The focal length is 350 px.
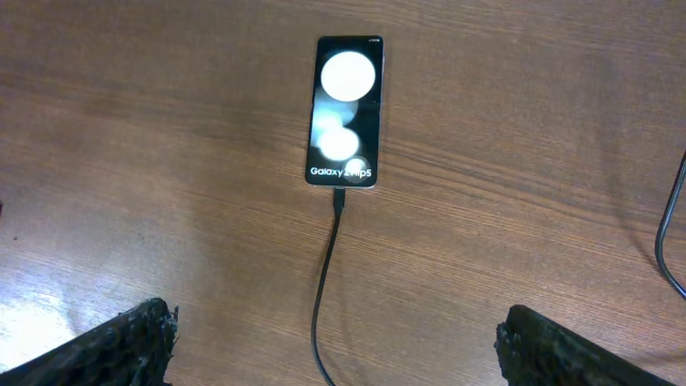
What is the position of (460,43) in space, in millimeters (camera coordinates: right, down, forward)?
(128, -158, 367)

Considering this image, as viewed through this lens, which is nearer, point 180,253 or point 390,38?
point 180,253

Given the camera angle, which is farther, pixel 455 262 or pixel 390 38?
pixel 390 38

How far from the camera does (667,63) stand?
339 millimetres

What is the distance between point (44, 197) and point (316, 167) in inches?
11.86

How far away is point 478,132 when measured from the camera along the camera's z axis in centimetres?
34.3

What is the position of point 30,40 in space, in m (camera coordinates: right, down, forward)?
(-0.381, -0.187, 0.425)

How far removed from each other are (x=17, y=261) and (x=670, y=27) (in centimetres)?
71.1

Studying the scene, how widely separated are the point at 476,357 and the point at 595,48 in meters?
0.326

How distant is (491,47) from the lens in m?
0.362

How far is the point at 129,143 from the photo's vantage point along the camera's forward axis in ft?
1.244

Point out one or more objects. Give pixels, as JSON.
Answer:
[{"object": "thin black charger cable", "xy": [323, 282]}]

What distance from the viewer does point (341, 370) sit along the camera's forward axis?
0.308 metres

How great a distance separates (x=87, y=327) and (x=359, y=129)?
0.333m

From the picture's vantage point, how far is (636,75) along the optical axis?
340 mm

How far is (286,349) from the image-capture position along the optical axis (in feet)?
1.038

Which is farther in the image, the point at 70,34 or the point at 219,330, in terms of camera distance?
the point at 70,34

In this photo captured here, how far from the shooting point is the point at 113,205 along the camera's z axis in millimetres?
365
